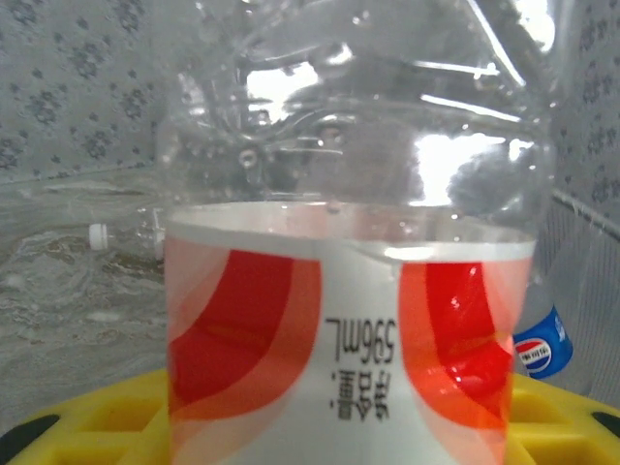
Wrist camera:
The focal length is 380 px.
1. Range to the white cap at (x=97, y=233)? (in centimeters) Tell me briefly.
Around 44.4 centimetres.
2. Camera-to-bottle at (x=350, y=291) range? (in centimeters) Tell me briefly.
Around 5.3 centimetres.
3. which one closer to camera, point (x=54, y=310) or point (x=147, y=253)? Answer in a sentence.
That's point (x=54, y=310).
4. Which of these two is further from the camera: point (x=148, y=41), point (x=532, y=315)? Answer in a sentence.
Point (x=148, y=41), it's more distant.
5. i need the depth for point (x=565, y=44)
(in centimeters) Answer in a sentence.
Its depth is about 63.9 centimetres.
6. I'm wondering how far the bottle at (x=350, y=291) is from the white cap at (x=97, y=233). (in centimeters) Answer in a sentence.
The distance is about 47.0 centimetres.
